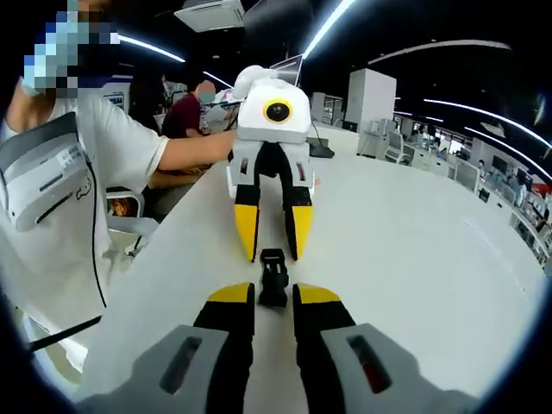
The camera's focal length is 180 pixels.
Relative to the spot at x=256, y=356, the spot at x=388, y=169 is further back by 450 millimeters.
Relative to the camera, the spot at x=392, y=133 sits at a depth of 2700 millimeters.
From where the picture was taken, the spot at x=349, y=141 is about 1918 millimeters away.
Along the depth axis, the spot at x=222, y=213 lies beyond the spot at x=254, y=348 by 131 millimeters.
The spot at x=300, y=201 lies at roughly 169 millimeters from the camera.
